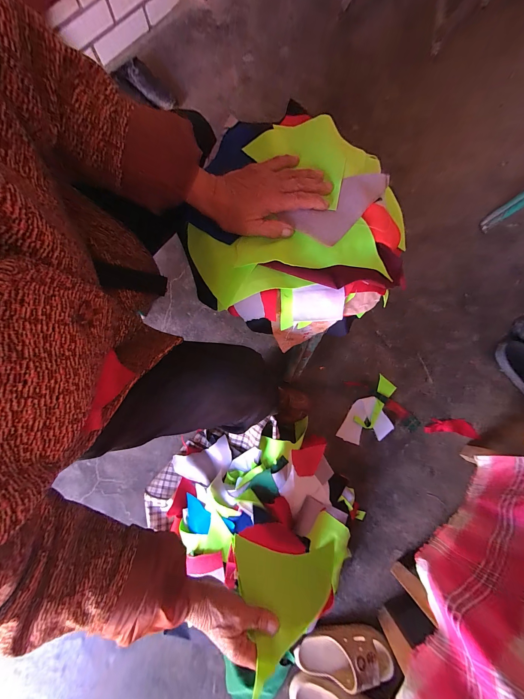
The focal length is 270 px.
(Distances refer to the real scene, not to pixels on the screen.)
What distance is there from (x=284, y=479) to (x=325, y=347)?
37.0 centimetres

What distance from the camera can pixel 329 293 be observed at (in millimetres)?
344

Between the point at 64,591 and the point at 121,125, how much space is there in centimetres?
48.4

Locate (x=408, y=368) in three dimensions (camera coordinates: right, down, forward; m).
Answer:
(0.413, 0.054, 0.780)

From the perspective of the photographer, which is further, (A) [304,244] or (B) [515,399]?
(B) [515,399]

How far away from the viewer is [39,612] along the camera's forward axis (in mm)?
260

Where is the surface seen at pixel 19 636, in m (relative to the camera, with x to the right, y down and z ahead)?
(-0.230, 0.272, 0.249)

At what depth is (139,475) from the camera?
0.707 m

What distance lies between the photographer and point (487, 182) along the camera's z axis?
89.0 cm

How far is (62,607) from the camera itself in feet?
0.875

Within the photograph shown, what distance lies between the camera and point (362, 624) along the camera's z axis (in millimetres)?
649

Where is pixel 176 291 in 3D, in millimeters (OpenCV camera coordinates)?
(-262, -174, 818)

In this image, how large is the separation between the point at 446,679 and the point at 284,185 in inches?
28.18

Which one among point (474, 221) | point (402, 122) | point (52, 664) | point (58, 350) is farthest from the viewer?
point (402, 122)

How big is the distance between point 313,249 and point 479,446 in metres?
0.751

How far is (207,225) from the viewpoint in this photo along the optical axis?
1.174 feet

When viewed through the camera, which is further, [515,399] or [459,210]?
[459,210]

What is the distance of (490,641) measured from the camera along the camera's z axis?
35.6 centimetres

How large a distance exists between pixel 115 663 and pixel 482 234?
1527 millimetres

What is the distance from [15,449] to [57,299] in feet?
0.387

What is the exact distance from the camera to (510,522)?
0.490 metres

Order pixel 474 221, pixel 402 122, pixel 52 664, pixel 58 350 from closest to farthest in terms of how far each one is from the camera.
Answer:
pixel 58 350
pixel 52 664
pixel 474 221
pixel 402 122

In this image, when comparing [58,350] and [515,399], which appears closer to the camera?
[58,350]
